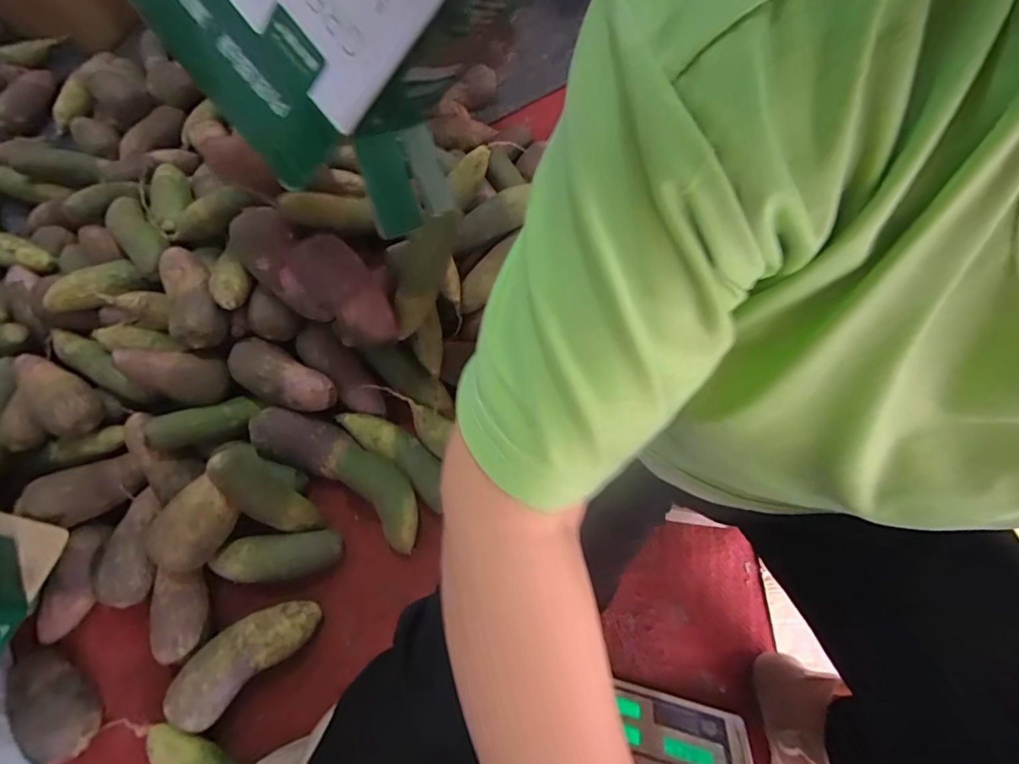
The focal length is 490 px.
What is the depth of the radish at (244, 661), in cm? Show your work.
Opposite edges: (168, 722), (309, 600)
Physical size ≈ 23.9 cm
Apparent size = sqrt((309 - 168)^2 + (722 - 600)^2) = 186 px
Depth = focal length * physical size / apparent size = 490 * 23.9 / 186 = 63.0 cm
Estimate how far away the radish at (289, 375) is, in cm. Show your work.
Opposite edges: (233, 345), (333, 406)
Physical size ≈ 16.9 cm
Apparent size = sqrt((333 - 233)^2 + (406 - 345)^2) = 117 px
Depth = focal length * physical size / apparent size = 490 * 16.9 / 117 = 70.8 cm
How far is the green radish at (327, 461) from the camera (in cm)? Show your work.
Opposite edges: (259, 412), (418, 528)
Physical size ≈ 27.9 cm
Apparent size = sqrt((418 - 259)^2 + (528 - 412)^2) = 197 px
Depth = focal length * physical size / apparent size = 490 * 27.9 / 197 = 69.4 cm
